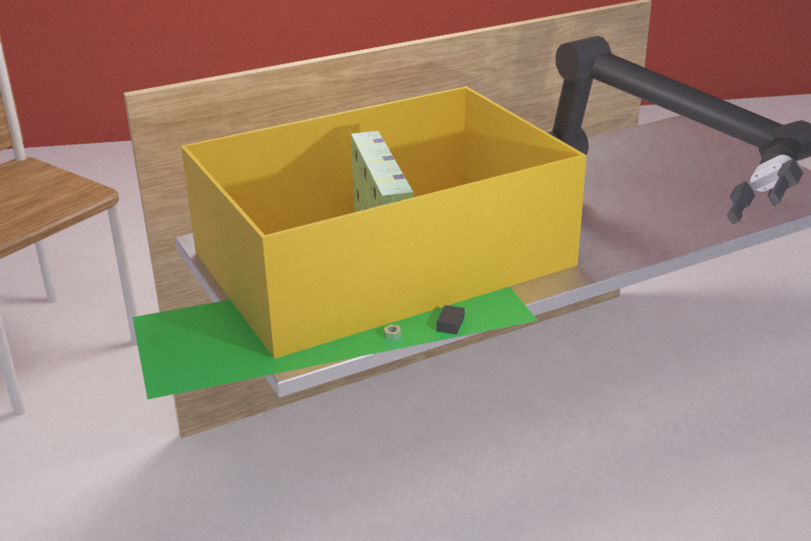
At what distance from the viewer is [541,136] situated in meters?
1.848

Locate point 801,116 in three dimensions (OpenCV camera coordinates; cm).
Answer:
(163.3, -63.6, 416.7)

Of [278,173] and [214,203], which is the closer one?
[214,203]

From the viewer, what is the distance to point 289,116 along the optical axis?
2.201m

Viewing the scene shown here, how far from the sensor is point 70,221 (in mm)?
2477

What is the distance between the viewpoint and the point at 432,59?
90.94 inches

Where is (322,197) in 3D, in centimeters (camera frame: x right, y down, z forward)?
(-16.5, -14.5, 200.1)

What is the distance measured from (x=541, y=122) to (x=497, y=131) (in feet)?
1.943

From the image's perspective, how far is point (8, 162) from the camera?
275.4cm

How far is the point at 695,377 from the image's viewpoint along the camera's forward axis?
2633 mm

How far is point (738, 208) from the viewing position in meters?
1.670

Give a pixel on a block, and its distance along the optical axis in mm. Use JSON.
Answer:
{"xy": [450, 319], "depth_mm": 1676}

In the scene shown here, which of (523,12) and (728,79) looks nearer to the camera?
(523,12)

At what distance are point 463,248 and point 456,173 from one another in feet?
1.501

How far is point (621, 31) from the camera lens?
99.84 inches

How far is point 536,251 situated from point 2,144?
163.4 centimetres

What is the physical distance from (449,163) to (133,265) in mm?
1444

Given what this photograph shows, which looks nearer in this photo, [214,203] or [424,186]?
[214,203]
